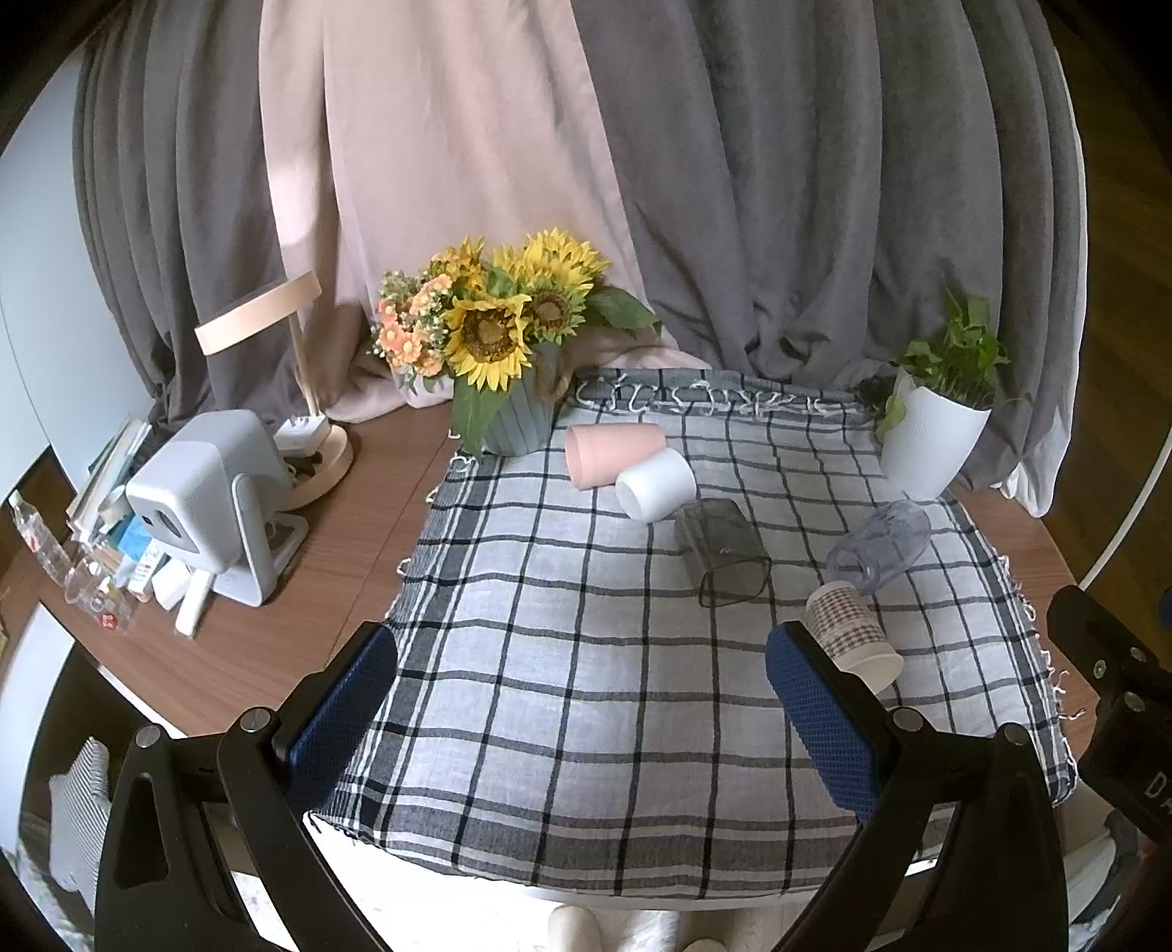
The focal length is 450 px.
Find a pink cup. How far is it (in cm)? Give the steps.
Position in the image: (600, 451)
Edge pixels: (613, 423), (617, 476)
Size in pixels = √((617 − 613)² + (476 − 423)²) = 53 px
Physical size ≈ 6.0 cm
Depth = focal length × physical size ÷ size in pixels = 450 × 6.0 ÷ 53 = 50.9 cm
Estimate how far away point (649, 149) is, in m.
0.419
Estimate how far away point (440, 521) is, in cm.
49.7
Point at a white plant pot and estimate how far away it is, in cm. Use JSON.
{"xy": [929, 444], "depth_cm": 42.3}
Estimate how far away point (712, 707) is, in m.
0.320
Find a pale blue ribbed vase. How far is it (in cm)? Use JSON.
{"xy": [522, 428], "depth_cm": 55.2}
